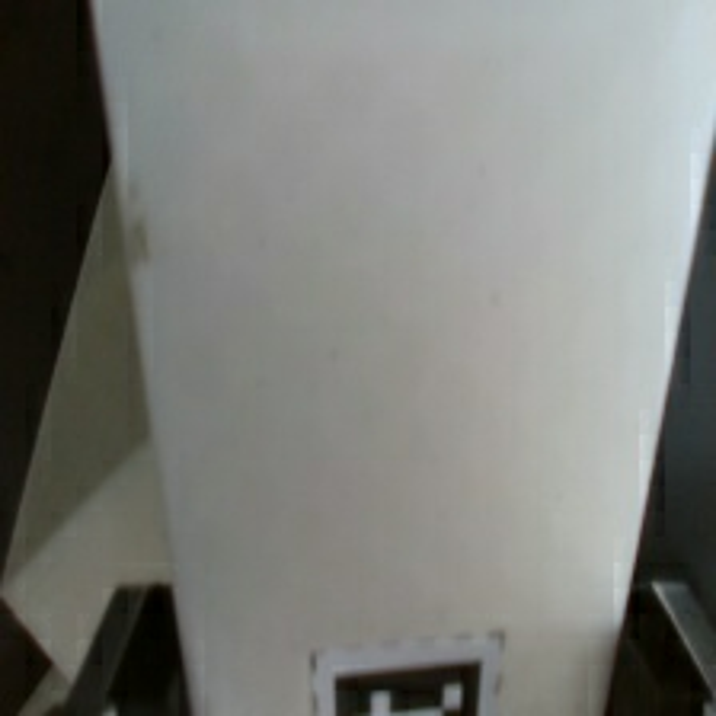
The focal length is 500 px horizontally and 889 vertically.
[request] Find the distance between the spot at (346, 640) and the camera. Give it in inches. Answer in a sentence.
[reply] Relative to the camera, the spot at (346, 640) sits at a depth of 2.6 inches.
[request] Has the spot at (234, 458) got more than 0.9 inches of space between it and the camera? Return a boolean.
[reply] true
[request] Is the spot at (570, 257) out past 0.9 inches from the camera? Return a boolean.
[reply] true
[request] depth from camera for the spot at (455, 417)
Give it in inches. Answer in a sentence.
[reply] The depth of the spot at (455, 417) is 2.2 inches.
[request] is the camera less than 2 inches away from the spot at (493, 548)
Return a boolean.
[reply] false
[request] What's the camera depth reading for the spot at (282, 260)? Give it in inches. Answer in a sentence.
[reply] The estimated depth of the spot at (282, 260) from the camera is 2.0 inches.
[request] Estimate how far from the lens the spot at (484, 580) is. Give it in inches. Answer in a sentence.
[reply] Measured from the camera, the spot at (484, 580) is 2.5 inches away.
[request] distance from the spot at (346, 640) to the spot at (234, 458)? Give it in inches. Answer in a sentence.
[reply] The spot at (346, 640) and the spot at (234, 458) are 0.8 inches apart.
